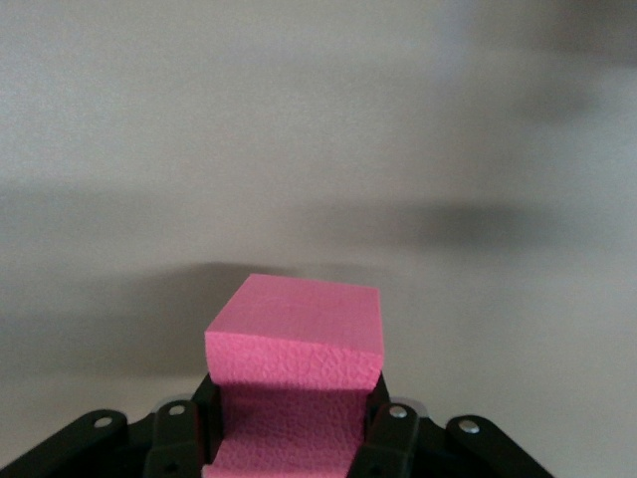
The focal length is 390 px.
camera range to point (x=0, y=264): 211 mm
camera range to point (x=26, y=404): 229 mm
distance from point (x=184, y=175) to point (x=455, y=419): 187 mm
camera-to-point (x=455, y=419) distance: 112 mm
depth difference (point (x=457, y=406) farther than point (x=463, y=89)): 50 mm
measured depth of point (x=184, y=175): 224 mm
